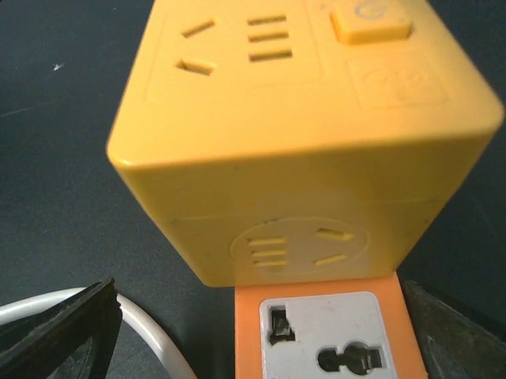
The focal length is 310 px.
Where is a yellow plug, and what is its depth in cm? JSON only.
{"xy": [294, 137], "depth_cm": 4.5}
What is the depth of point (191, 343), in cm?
11.5
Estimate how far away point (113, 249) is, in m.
0.143
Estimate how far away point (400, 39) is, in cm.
5.4
